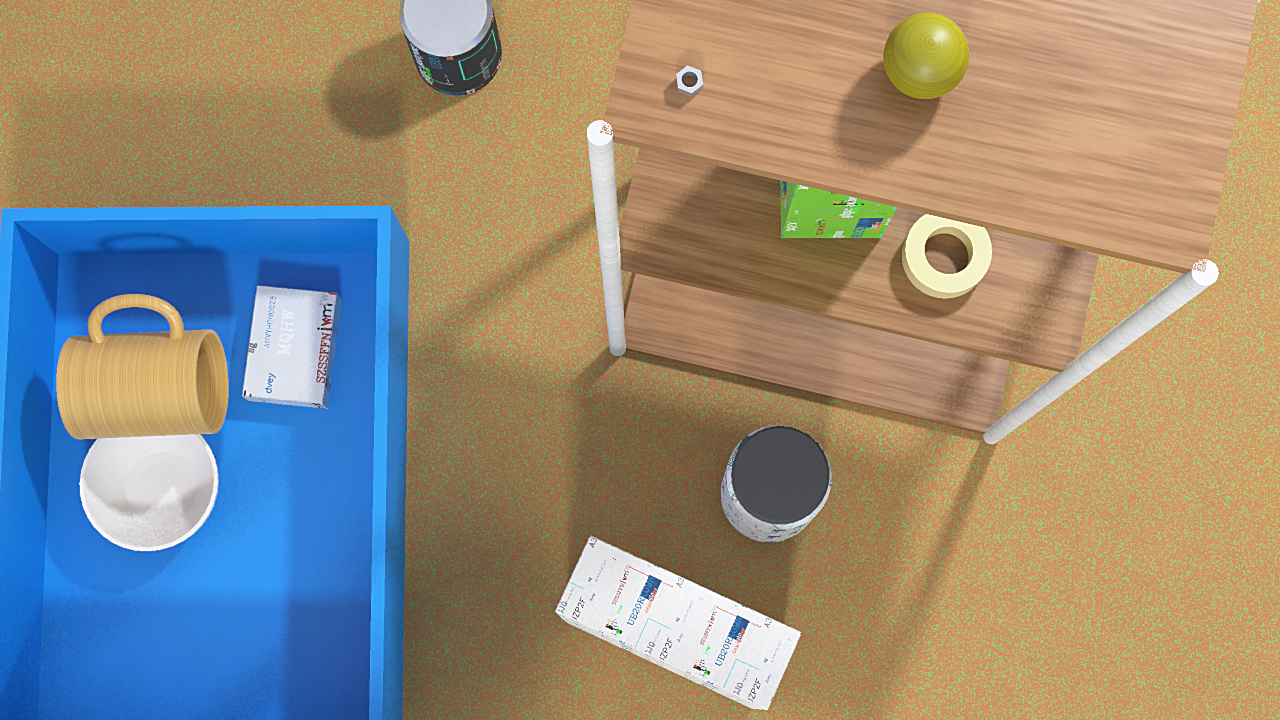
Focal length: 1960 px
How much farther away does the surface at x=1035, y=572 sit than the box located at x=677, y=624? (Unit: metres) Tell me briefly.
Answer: Close to 0.21m.
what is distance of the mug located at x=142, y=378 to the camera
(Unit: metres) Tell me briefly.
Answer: About 1.47m from the camera.
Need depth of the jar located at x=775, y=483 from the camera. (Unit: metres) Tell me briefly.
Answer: 1.44m.
